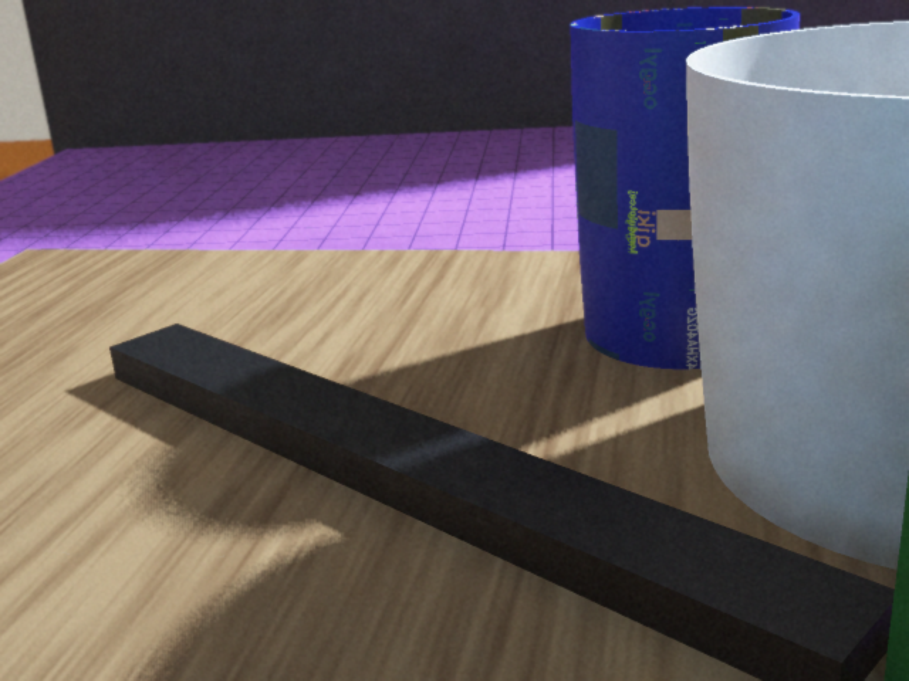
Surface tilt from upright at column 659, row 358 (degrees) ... 4
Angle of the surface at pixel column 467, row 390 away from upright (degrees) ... 90
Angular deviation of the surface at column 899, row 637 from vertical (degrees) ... 0
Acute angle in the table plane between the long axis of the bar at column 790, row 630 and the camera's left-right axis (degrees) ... 43
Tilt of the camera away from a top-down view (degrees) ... 68
